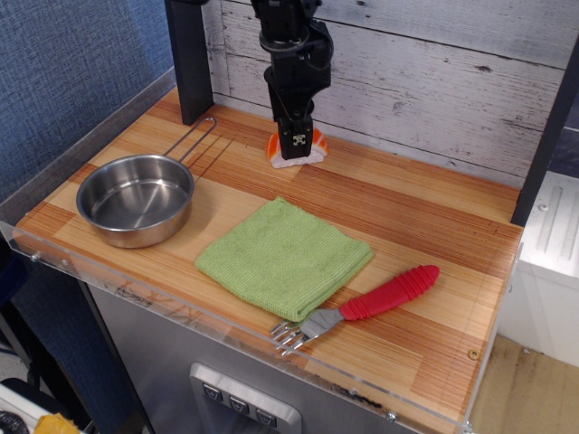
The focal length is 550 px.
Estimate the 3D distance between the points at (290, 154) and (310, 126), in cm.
4.3
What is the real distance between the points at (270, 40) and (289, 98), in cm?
5.0
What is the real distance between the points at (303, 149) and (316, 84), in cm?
6.2
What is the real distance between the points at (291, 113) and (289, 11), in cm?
7.9
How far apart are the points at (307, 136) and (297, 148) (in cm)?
2.5
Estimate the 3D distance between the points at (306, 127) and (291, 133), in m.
0.013
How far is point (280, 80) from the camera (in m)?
0.454
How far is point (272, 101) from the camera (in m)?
0.522
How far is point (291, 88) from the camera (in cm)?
46.2
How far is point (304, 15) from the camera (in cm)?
41.2
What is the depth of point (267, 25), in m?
0.421
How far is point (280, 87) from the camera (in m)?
0.459
